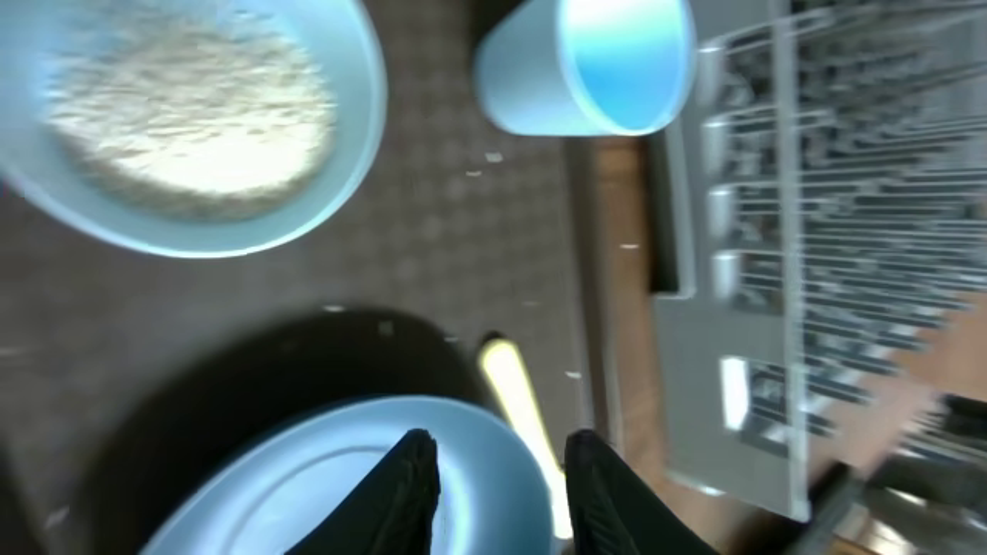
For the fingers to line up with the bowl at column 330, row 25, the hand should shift 2.5in to the left.
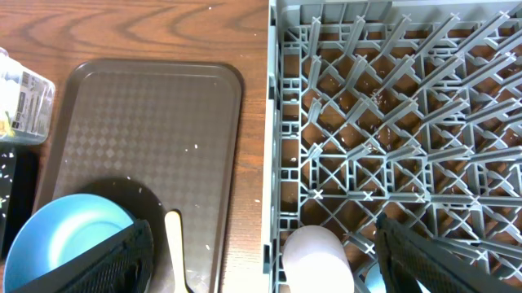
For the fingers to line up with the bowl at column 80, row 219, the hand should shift 10.5in to the left.
